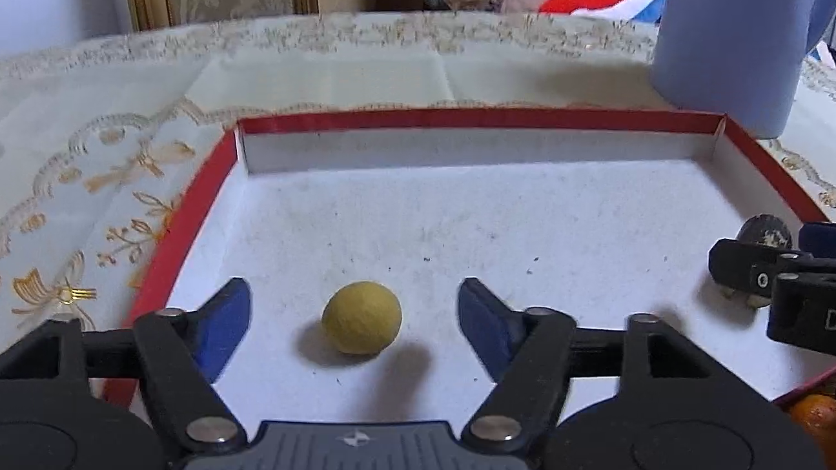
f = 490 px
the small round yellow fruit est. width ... 28 mm
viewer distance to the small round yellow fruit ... 163 mm
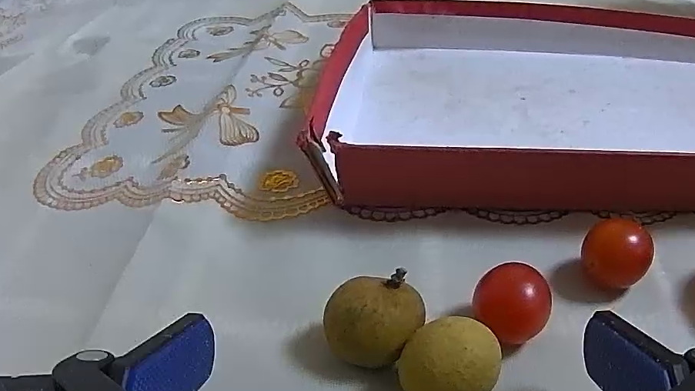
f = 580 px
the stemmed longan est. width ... 31 mm
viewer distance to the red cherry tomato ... 170 mm
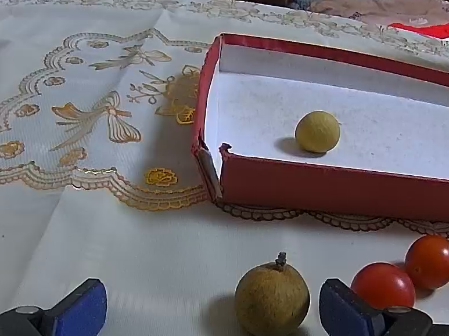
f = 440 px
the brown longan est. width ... 29 mm
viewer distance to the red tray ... 210 mm
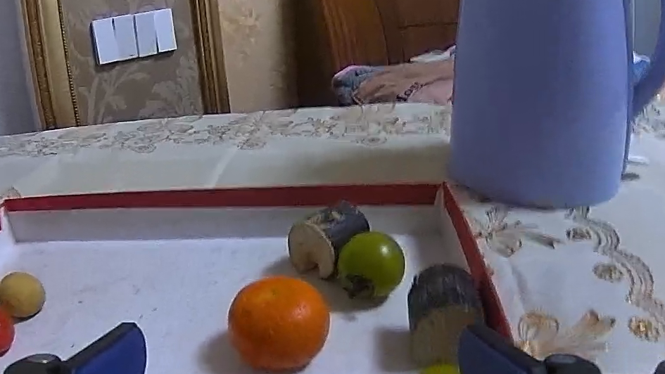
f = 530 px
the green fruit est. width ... 33 mm
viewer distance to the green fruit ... 253 mm
